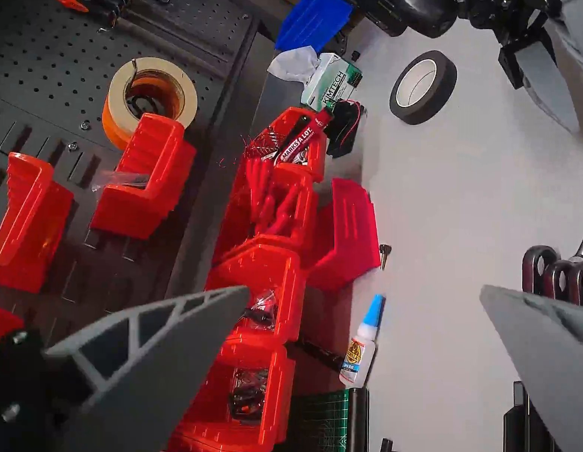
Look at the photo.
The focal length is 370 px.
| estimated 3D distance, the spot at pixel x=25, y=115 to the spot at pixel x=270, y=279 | 41cm. |
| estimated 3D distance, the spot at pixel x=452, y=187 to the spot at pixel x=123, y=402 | 39cm. |
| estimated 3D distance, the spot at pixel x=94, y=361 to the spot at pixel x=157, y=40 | 69cm. |
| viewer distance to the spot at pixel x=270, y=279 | 48cm. |
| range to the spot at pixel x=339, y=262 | 45cm. |
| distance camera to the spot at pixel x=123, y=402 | 7cm. |
